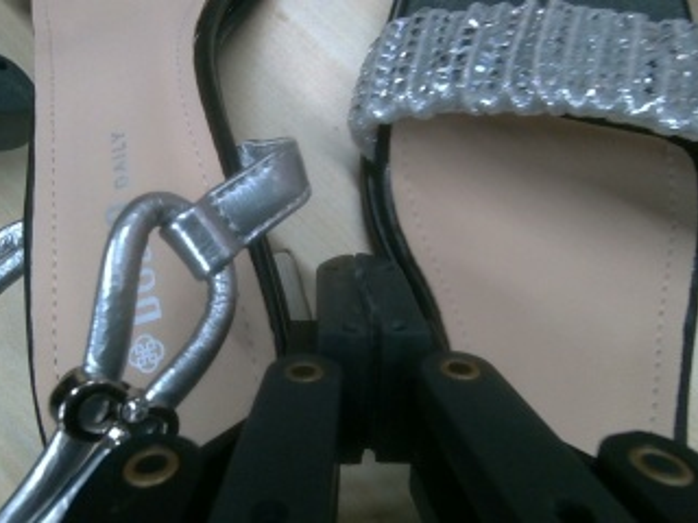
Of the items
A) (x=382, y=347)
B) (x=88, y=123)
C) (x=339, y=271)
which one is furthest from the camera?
(x=88, y=123)

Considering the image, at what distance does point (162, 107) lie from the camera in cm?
11.6

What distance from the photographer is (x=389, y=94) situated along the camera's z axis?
0.108 meters

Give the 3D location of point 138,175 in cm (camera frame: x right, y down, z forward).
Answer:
(-5.2, -2.1, 11.3)

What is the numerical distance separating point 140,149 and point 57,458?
7.5 centimetres

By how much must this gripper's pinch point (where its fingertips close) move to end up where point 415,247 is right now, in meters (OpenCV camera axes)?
(0.017, -0.010, 0.009)

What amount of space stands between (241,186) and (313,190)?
64mm

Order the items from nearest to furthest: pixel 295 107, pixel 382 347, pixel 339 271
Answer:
pixel 382 347 < pixel 339 271 < pixel 295 107

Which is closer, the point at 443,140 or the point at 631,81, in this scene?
the point at 631,81

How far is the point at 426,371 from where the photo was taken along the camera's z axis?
72mm

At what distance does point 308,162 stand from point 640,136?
0.086 m

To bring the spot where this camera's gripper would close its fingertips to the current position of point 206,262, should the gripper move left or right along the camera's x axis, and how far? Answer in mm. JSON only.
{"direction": "left", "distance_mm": 23}

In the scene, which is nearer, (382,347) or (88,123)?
(382,347)

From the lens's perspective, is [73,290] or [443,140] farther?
[443,140]

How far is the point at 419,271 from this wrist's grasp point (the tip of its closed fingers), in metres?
0.019

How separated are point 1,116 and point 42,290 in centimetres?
6.6

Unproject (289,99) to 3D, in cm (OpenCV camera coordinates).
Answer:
(-1.9, -5.0, 14.5)

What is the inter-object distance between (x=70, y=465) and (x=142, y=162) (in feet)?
0.237

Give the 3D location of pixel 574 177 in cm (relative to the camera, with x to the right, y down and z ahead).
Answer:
(5.6, -2.1, 12.3)

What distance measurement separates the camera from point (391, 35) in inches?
4.49

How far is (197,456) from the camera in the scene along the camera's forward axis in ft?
0.178

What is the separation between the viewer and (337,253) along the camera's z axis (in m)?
0.139

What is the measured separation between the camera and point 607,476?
57 millimetres

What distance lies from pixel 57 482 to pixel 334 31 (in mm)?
137

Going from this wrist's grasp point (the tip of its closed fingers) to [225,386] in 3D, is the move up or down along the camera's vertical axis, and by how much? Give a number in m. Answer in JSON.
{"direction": "down", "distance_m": 0.018}

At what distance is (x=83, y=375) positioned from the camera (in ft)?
0.227

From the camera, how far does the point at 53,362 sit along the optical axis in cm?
8.5
